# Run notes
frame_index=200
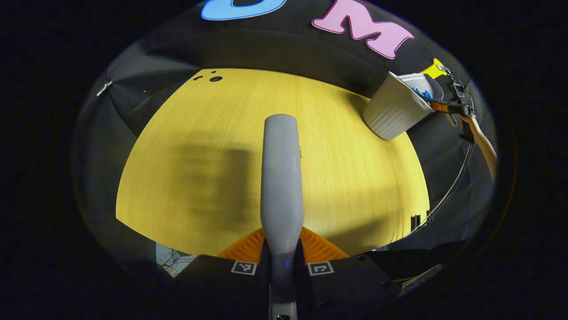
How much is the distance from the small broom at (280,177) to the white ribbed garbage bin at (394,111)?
~40.0 cm.

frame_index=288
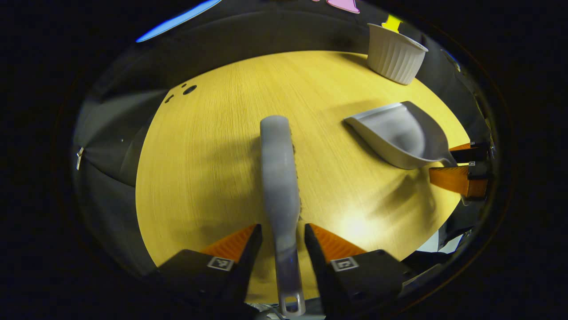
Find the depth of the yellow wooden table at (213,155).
~20.5 cm.

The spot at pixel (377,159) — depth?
~17.7 cm.

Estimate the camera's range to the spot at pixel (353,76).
~26.5 cm.

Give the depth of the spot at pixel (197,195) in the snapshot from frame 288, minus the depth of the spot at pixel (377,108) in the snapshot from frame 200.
-15.6 cm.

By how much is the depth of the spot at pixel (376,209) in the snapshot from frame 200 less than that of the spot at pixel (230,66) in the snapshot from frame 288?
8.3 cm.

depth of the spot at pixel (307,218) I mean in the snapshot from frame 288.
~15.7 cm.

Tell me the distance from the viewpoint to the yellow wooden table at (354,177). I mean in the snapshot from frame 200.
~28.0 cm.

